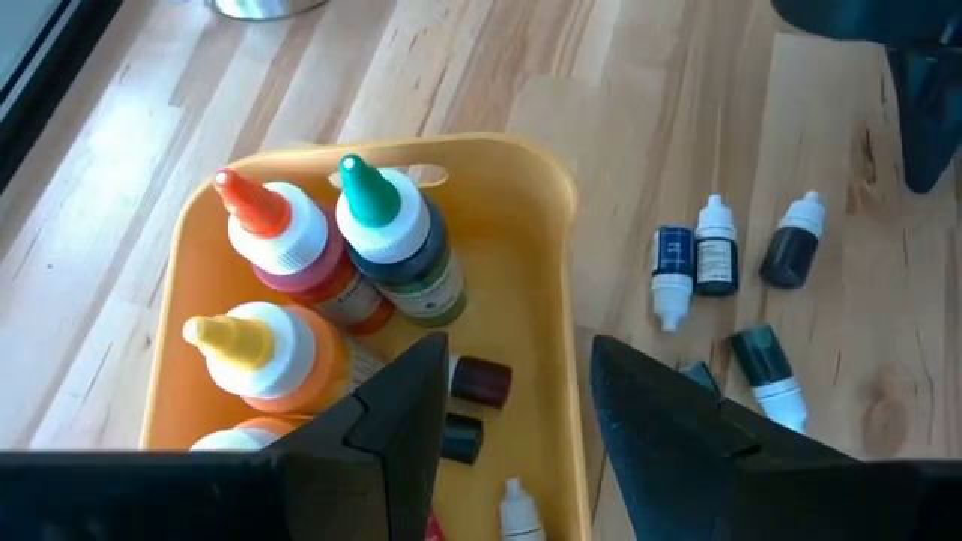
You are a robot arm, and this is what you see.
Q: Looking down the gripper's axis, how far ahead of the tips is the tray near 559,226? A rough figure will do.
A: Around 8 centimeters.
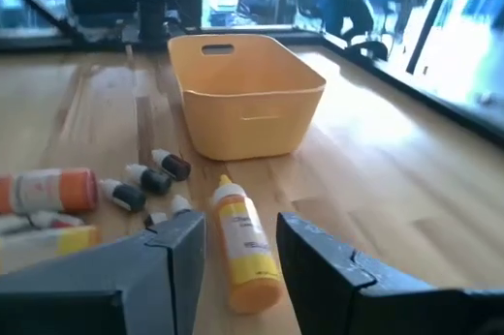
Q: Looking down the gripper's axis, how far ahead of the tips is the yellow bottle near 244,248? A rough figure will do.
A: Around 7 centimeters.
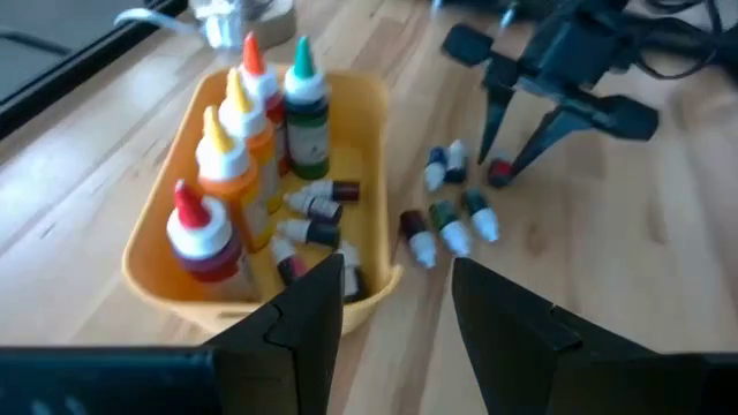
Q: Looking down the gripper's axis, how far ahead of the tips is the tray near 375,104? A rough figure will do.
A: Around 22 centimeters.
